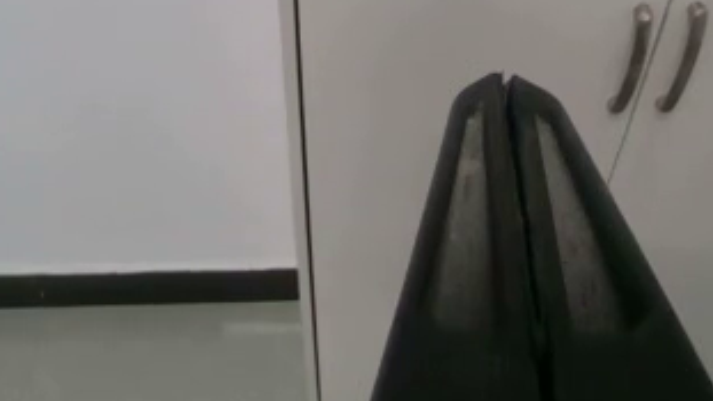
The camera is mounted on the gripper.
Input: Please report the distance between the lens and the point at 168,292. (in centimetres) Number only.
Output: 107.0
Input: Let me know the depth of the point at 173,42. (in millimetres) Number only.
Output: 783
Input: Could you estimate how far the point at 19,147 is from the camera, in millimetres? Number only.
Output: 887
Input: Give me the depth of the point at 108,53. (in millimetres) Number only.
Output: 793
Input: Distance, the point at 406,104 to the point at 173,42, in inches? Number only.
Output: 14.9
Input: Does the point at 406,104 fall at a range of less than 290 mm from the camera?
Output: nope
